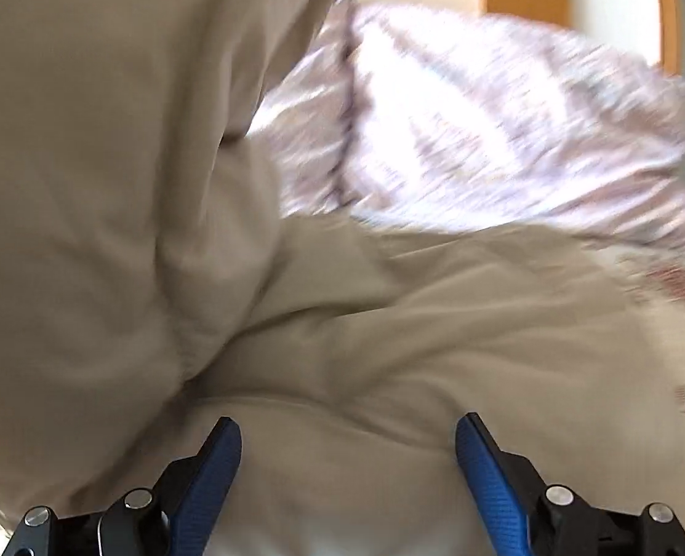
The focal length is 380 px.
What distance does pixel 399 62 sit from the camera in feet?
1.443

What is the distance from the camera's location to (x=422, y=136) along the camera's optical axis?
451mm

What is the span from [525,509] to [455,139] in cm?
45.4

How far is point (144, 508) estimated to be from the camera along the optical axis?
0.189 feet

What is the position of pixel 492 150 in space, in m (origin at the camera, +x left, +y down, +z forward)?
(-0.185, -0.164, 0.431)

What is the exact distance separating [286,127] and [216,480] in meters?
0.459

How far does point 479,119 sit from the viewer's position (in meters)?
0.423

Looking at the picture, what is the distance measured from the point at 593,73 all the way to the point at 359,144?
0.366 metres

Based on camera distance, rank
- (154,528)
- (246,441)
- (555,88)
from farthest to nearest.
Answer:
(555,88) → (246,441) → (154,528)

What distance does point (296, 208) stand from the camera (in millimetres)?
464

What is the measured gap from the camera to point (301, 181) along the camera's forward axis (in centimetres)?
46.7

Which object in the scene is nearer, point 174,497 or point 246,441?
point 174,497

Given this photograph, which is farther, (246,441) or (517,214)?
(517,214)

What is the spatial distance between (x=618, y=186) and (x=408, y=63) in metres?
0.317

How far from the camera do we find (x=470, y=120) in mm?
428

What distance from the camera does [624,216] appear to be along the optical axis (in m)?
0.398

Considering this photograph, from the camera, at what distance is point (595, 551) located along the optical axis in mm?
42

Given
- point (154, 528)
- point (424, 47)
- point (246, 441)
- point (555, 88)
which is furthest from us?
point (424, 47)

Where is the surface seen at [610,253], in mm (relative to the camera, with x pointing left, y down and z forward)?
(-334, -41, 389)

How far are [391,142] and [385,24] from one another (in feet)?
0.644

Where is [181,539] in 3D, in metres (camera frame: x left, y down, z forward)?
(0.032, 0.050, 0.056)

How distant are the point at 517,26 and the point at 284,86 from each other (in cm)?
34.7

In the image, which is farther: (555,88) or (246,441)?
(555,88)
